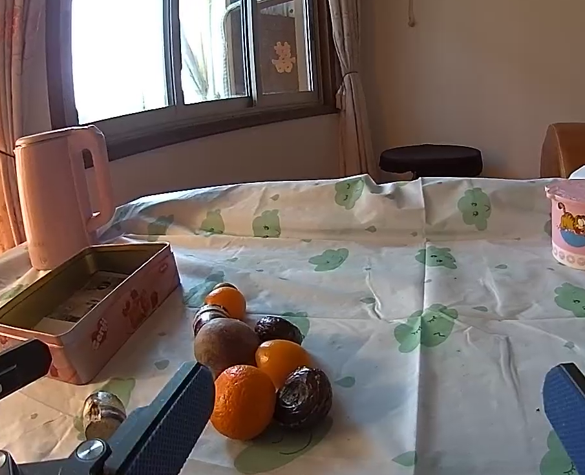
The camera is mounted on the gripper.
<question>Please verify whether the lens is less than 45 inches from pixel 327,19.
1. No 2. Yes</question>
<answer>1. No</answer>
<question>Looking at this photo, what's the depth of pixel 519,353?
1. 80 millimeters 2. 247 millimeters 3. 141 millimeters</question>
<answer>2. 247 millimeters</answer>
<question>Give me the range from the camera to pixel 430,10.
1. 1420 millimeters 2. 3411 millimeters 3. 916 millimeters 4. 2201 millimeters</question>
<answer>4. 2201 millimeters</answer>
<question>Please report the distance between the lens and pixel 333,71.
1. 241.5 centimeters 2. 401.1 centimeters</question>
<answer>1. 241.5 centimeters</answer>
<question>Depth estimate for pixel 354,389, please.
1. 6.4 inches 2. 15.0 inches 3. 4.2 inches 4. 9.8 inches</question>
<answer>4. 9.8 inches</answer>
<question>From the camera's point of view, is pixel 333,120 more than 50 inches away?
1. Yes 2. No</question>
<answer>1. Yes</answer>
